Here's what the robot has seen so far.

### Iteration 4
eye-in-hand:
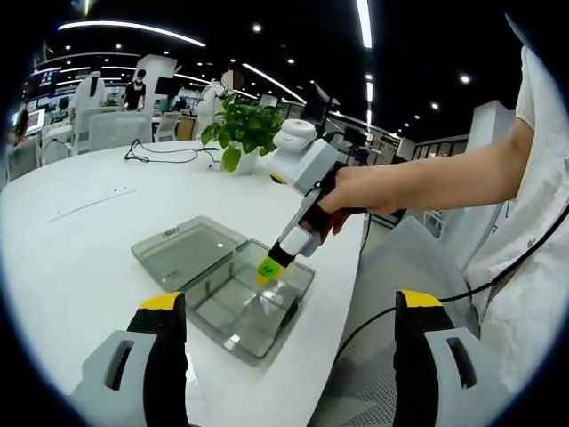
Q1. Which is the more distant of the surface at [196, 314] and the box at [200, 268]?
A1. The box at [200, 268]

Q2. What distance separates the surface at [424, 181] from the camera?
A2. 7 inches

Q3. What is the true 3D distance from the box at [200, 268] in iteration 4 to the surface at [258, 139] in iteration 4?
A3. 21 inches


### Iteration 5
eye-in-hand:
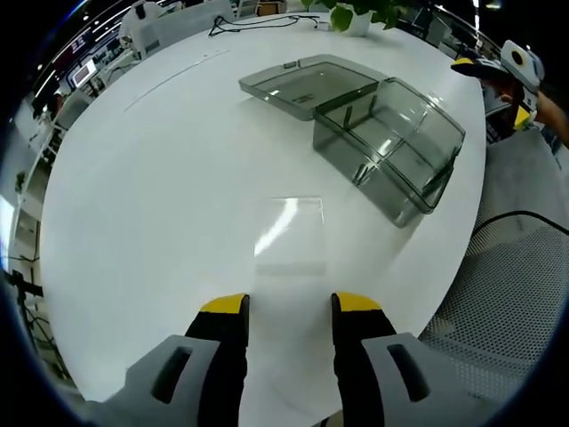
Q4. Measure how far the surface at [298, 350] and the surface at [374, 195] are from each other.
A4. 5 inches

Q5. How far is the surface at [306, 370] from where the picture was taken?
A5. 4 inches

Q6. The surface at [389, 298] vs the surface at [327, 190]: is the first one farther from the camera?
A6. No


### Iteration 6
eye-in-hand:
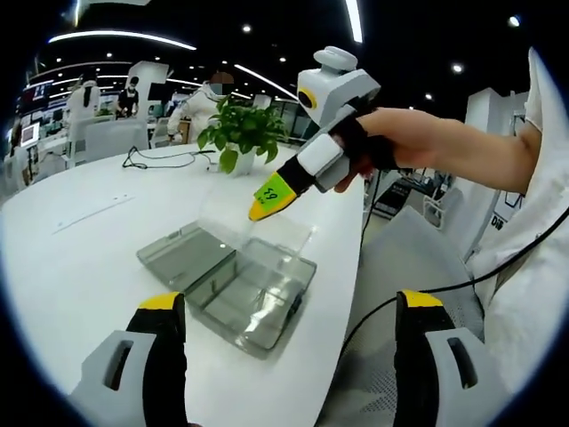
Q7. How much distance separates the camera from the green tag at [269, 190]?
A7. 6 inches

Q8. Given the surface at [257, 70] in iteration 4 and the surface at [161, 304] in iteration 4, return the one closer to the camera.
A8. The surface at [161, 304] in iteration 4

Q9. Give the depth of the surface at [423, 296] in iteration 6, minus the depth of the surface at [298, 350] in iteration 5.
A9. -1 inch


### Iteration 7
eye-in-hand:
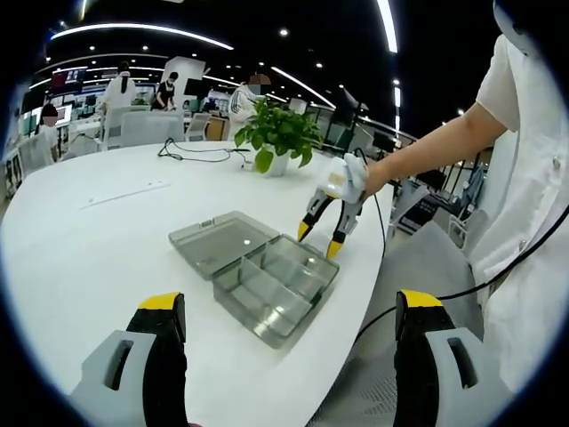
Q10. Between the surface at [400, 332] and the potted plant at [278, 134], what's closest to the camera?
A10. The surface at [400, 332]

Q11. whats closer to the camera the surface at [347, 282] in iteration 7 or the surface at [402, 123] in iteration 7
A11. The surface at [347, 282] in iteration 7

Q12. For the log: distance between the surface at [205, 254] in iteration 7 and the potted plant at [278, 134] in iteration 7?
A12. 21 inches

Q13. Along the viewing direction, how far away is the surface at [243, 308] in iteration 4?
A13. 9 inches

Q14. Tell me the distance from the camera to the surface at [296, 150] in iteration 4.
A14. 7 inches

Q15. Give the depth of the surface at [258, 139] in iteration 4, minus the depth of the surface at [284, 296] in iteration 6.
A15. 15 inches

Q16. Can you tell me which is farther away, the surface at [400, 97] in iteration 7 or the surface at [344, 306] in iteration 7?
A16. The surface at [400, 97] in iteration 7

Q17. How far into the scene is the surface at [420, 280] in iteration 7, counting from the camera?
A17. 9 inches

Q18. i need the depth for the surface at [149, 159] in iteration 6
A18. 27 inches

